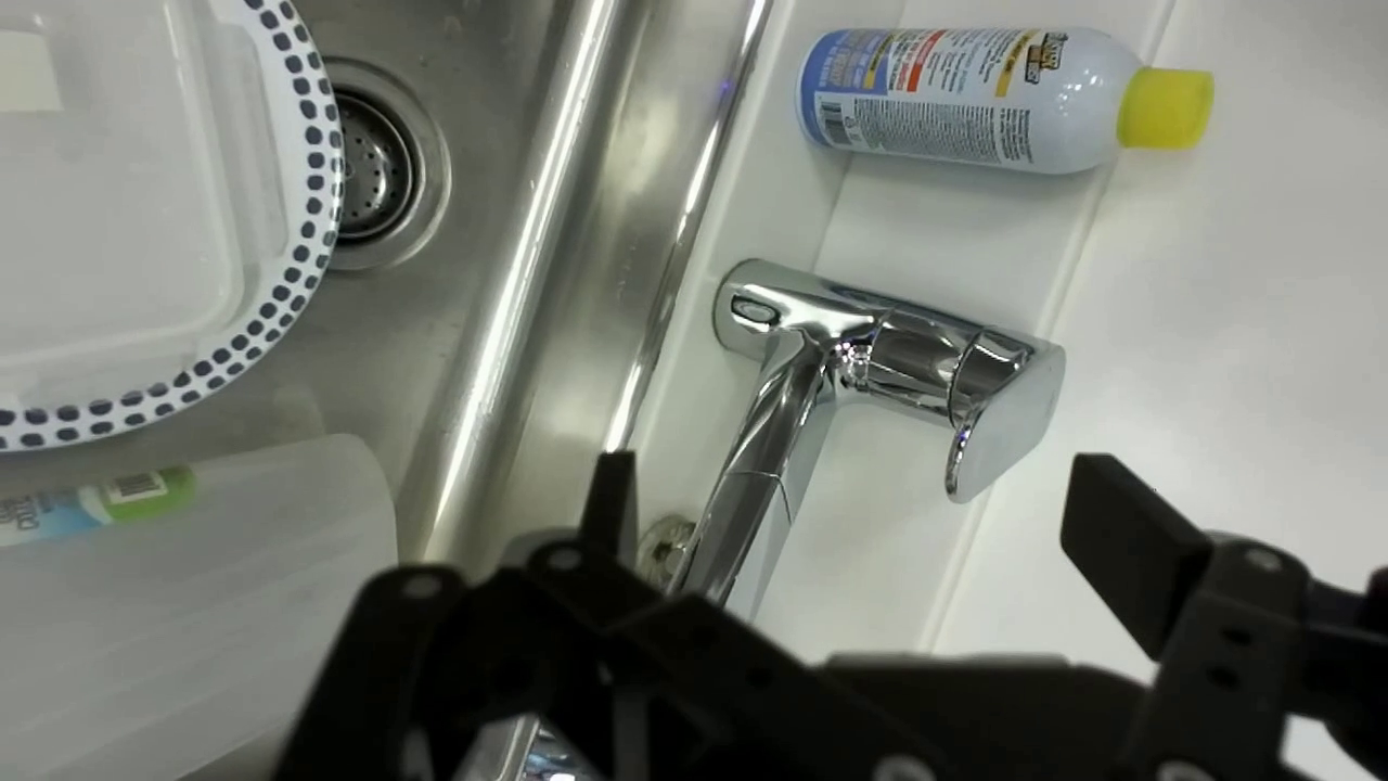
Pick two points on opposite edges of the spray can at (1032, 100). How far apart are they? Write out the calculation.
Physical size ~ 20.4 cm
Endpoints: (797, 97), (1211, 103)
Size in pixels = sqrt((1211 - 797)**2 + (103 - 97)**2) = 414 px
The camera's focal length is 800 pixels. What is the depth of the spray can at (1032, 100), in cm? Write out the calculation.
Depth = focal length * physical size / size in pixels = 800 * 20.4 / 414 = 39.4 cm
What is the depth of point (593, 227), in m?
0.493
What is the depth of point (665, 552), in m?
0.481
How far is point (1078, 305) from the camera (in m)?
0.415
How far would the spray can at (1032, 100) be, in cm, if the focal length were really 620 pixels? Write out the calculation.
Depth = focal length * physical size / size in pixels = 620 * 20.4 / 414 = 30.6 cm
